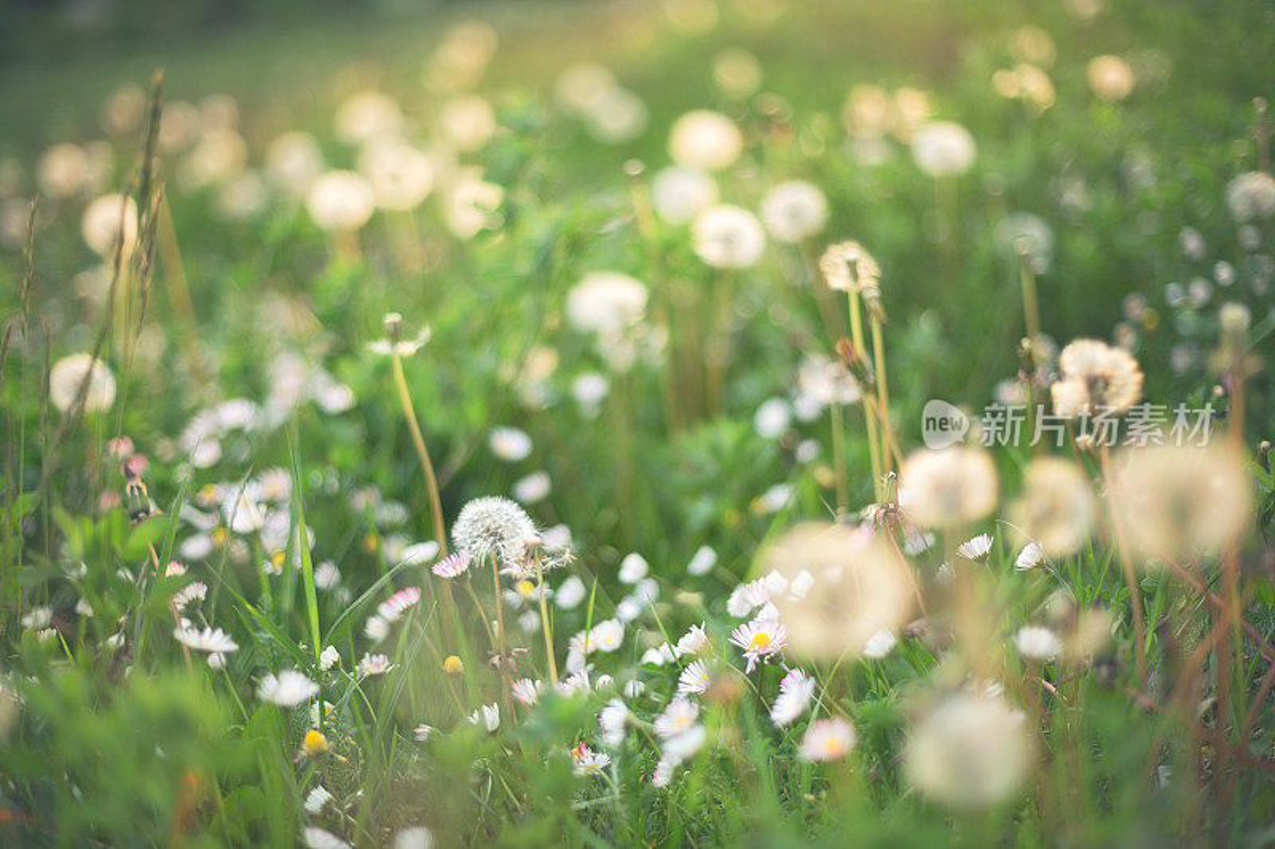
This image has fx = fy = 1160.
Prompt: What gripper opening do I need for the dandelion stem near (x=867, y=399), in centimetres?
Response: About 0.3cm, judging by the image.

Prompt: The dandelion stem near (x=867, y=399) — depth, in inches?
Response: Maybe 23.0in.

